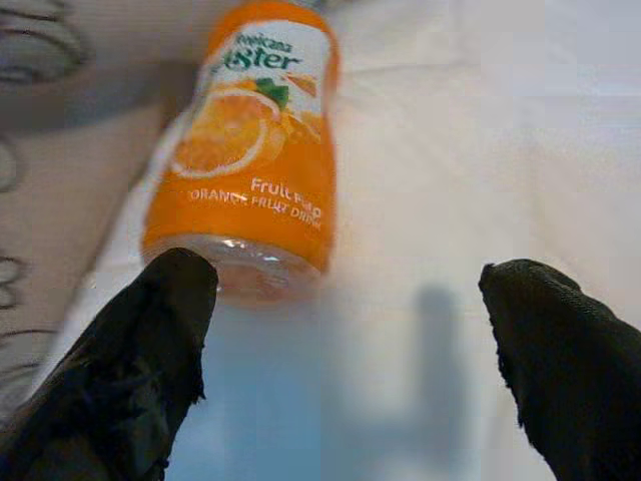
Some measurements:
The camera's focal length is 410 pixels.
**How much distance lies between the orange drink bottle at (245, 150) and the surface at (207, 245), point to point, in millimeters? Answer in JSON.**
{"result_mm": 32}

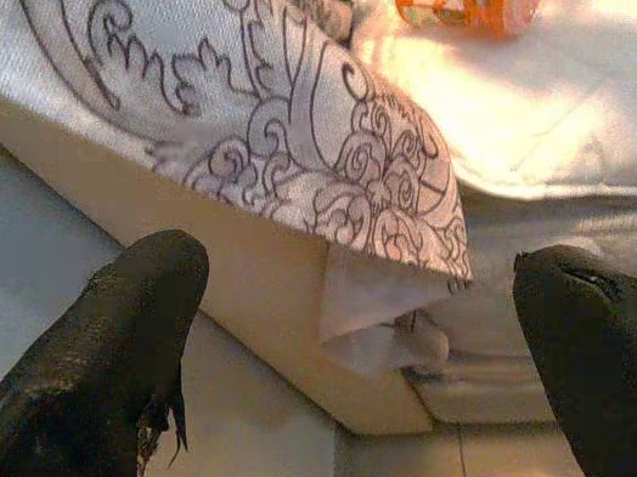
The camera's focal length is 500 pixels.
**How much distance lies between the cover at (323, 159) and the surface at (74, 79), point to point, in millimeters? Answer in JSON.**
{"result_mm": 101}

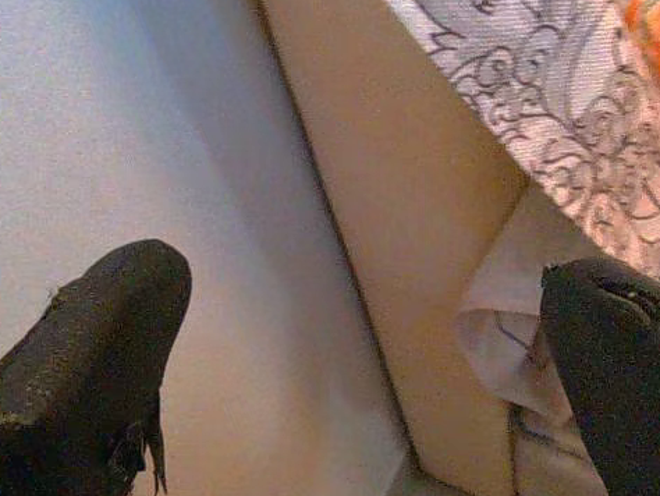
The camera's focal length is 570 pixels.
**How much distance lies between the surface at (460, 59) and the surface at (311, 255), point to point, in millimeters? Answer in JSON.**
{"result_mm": 252}

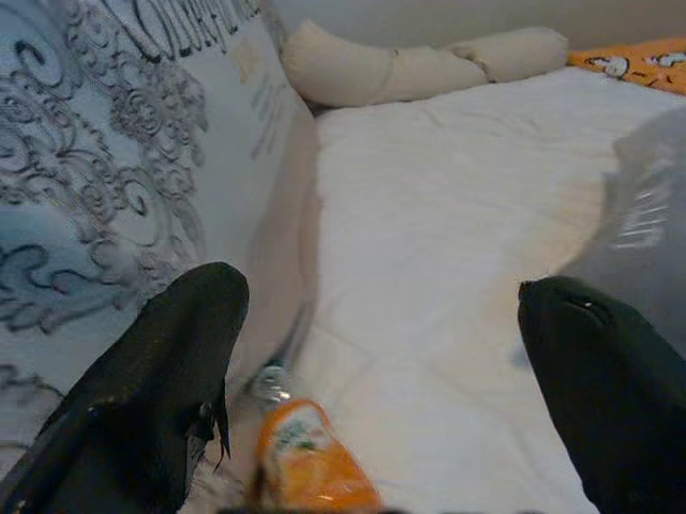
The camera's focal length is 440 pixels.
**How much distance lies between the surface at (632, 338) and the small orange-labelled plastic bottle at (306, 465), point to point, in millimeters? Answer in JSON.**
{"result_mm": 223}

